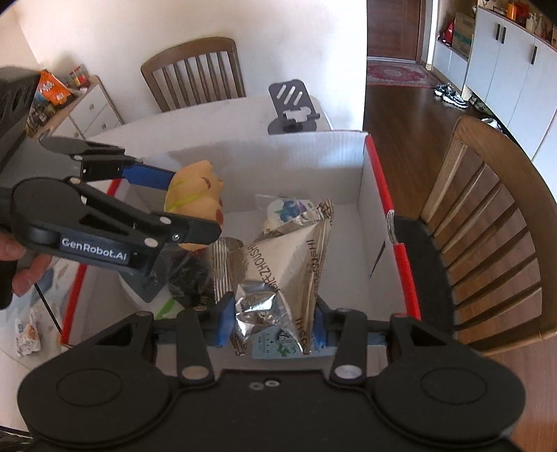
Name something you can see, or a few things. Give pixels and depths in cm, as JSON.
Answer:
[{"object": "box", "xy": [279, 153], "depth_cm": 25.5}, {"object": "light blue packet", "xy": [279, 342], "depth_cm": 21.0}, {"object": "silver foil snack bag", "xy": [285, 264], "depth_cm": 14.3}]

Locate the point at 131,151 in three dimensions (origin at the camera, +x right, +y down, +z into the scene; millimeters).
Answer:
(-298, -182, 470)

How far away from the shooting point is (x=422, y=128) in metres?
1.505

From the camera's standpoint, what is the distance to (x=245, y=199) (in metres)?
0.314

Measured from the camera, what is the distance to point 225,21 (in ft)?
2.596

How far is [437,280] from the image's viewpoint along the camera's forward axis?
54.3 cm

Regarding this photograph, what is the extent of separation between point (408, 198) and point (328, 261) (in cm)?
116.2

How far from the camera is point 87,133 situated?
920mm

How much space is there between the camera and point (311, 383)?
5.2cm

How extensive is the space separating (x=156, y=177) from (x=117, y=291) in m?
0.135

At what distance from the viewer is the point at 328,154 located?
25.1cm

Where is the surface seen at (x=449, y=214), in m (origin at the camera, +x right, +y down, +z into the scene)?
(0.434, -0.057, 0.526)

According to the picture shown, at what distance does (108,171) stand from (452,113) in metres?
2.344

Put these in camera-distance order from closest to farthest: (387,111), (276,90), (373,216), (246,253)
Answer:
(246,253) → (373,216) → (276,90) → (387,111)

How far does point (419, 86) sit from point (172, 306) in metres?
2.601

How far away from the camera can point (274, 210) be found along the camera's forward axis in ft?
0.862

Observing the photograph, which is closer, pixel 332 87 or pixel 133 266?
pixel 133 266

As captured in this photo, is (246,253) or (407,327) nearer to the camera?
(407,327)
